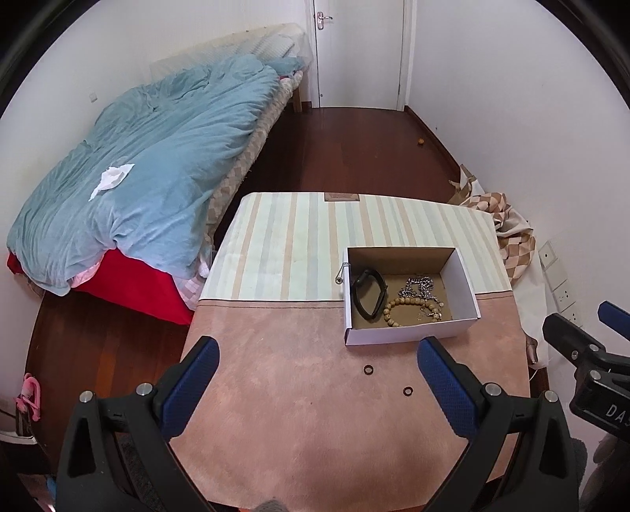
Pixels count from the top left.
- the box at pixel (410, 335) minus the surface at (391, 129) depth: -141 cm
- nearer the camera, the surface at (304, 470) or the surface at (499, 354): the surface at (304, 470)
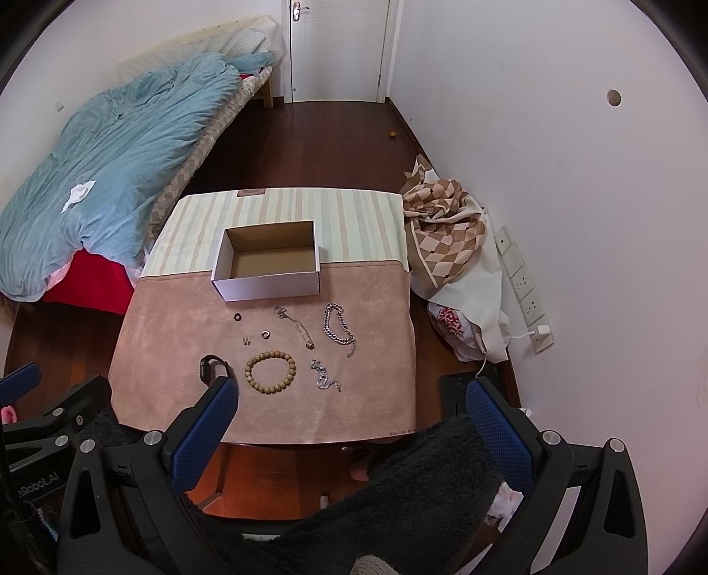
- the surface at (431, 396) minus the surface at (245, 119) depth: -97 cm
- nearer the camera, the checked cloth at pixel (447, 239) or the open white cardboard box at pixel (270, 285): the open white cardboard box
